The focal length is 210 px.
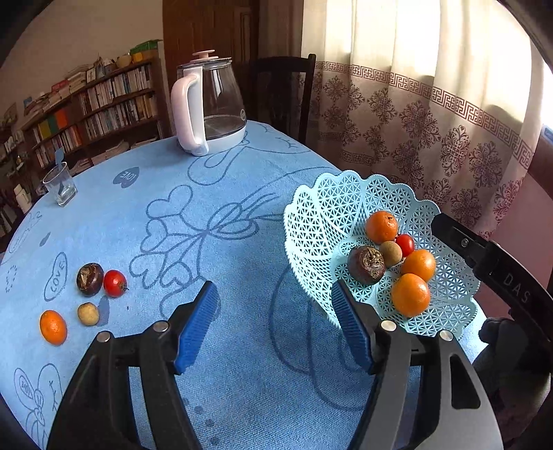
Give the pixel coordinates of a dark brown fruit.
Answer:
(365,264)

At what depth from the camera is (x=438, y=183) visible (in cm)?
45.2

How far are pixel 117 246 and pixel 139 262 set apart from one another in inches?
2.03

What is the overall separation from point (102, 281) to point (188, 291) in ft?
0.388

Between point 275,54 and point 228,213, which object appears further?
point 275,54

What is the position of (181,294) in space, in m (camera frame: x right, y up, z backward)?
(-0.091, -0.065, -0.186)

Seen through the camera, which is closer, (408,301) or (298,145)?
(408,301)

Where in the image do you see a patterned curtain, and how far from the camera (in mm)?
(431, 114), 420 mm

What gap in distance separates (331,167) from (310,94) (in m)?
0.873

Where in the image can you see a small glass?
(59, 185)

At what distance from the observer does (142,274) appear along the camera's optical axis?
198 millimetres

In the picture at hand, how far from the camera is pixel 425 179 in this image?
51.5cm

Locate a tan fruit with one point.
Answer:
(88,313)

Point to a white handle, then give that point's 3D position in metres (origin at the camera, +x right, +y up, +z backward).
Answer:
[183,110], at (-0.141, 0.180, -0.270)

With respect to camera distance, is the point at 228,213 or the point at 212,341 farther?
the point at 228,213

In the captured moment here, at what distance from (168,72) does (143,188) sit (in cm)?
176.2

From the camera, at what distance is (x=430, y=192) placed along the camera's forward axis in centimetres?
48.9

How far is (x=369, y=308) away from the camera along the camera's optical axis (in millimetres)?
84

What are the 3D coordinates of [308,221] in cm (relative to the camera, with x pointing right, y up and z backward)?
(3.5, 0.7, -21.5)

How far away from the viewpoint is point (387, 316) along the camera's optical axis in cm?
16.8

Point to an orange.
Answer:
(52, 327)

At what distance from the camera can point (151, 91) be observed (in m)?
1.245

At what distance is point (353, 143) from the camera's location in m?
0.837
